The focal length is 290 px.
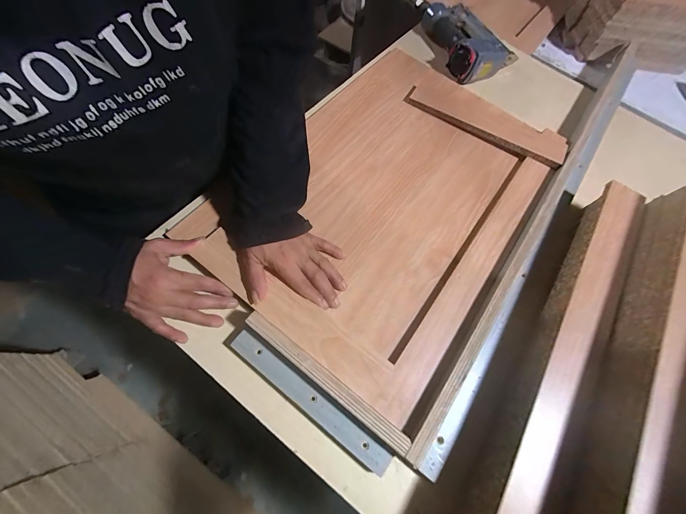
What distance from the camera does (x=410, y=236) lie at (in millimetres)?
442

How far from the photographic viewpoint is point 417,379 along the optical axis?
346 mm

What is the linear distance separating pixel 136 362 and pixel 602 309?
1318 millimetres

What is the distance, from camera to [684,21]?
658 mm

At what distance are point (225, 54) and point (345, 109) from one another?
294 millimetres

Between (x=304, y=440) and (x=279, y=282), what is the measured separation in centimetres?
18.6

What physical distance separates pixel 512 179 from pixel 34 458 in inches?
40.82

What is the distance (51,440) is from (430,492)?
80.0 cm

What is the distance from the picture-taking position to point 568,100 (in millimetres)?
616

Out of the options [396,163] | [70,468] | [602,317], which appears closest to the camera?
[602,317]

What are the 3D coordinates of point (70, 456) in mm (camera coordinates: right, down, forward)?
(-585, 428, 618)

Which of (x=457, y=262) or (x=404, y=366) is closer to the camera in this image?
(x=404, y=366)

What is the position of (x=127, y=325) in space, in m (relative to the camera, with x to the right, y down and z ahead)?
(-0.828, 0.262, 1.106)

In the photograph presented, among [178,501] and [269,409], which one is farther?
[178,501]

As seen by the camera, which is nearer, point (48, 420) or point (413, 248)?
point (413, 248)

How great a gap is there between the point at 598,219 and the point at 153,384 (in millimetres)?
1314

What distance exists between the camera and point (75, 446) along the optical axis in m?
0.65

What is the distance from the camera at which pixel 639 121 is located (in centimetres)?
63.7

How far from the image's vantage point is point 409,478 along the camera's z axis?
0.32 m

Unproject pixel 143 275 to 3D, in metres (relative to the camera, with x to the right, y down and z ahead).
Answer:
(-0.230, 0.021, 0.332)

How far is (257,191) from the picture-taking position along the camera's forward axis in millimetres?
355

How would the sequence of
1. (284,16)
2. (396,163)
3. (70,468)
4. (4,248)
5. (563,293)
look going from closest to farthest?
1. (284,16)
2. (4,248)
3. (563,293)
4. (396,163)
5. (70,468)

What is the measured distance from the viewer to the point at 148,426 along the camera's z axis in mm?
894
